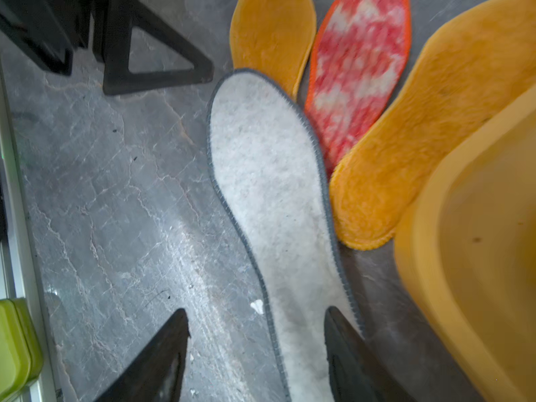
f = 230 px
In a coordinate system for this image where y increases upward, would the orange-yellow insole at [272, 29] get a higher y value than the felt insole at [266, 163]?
Yes.
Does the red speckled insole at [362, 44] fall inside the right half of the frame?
Yes.
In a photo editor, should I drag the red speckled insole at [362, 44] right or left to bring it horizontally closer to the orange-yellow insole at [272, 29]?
Left.
